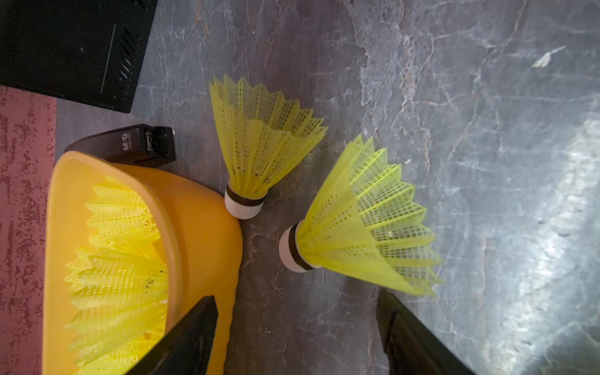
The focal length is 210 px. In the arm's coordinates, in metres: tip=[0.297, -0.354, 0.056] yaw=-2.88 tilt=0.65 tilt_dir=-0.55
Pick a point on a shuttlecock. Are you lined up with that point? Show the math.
Shuttlecock: pixel (386, 241)
Going straight down, the gripper lands at: (329, 269)
Gap right in the image ≈ 0.034 m
Gap up in the image ≈ 0.022 m
Image right, in the arm's axes = (cos(yaw), sin(yaw)) = (cos(-2.88), sin(-2.88)) = (-0.966, -0.259)
Image up, in the arm's axes = (-sin(yaw), cos(yaw)) = (0.259, -0.966)
Move = gap right × image right + gap up × image up = 0.034 × (-0.966, -0.259) + 0.022 × (0.259, -0.966) = (-0.027, -0.030) m
Goal = tip + move = (0.297, -0.354) + (-0.027, -0.030) = (0.270, -0.384) m
Length of the move = √((-0.027)² + (-0.030)²) = 0.040 m
Lined up (within 0.02 m)? 0.040 ≥ 0.02, so no
